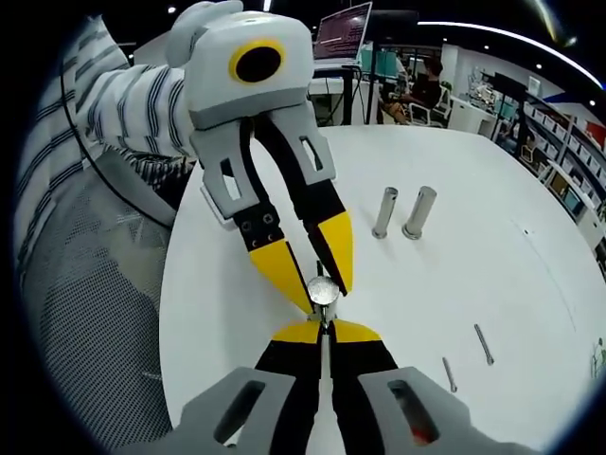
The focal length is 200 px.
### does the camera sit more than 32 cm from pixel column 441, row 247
No

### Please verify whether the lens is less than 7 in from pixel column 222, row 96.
Yes

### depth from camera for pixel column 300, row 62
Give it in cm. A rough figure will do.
Maybe 8 cm.

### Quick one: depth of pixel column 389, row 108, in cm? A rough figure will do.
Approximately 183 cm.

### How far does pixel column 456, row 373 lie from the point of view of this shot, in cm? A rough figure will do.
About 11 cm.

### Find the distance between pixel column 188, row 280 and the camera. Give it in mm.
The camera is 189 mm from pixel column 188, row 280.

